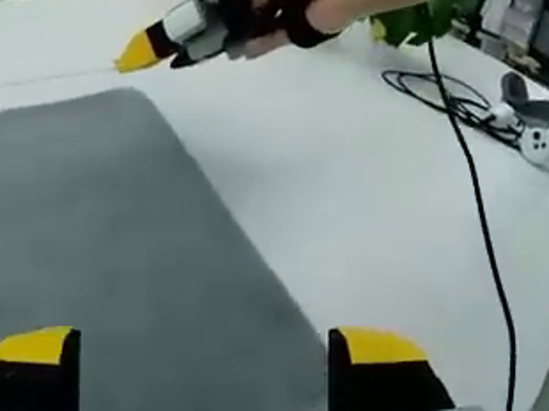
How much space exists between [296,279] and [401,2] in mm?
190

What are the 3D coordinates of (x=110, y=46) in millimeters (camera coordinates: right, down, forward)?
(-248, -241, 498)

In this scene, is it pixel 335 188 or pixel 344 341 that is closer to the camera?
pixel 344 341

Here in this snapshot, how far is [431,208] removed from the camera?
1.157 ft

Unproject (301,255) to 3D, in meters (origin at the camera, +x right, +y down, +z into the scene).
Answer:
(0.020, 0.036, 0.266)

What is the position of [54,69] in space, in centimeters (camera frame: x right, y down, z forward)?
(-28.2, -17.1, 40.1)

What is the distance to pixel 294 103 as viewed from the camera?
46.2 cm

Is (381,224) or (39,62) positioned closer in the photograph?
(381,224)

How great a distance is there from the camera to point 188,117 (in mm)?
377

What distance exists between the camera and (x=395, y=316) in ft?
0.79

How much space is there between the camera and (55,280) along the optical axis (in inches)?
7.66

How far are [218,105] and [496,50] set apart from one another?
3567mm

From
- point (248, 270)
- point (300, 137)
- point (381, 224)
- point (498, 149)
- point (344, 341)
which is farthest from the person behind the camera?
point (498, 149)

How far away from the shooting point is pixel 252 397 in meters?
0.18

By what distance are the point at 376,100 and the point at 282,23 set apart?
0.32 m

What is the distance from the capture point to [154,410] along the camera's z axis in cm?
15.8

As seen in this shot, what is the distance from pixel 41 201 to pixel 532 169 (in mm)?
668

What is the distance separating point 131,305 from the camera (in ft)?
0.66

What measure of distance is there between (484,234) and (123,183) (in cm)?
34.3

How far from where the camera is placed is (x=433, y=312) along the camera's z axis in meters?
0.25

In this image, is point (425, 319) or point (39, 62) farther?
point (39, 62)

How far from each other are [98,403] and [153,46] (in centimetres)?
28.0

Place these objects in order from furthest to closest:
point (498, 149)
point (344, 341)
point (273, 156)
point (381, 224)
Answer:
point (498, 149)
point (273, 156)
point (381, 224)
point (344, 341)
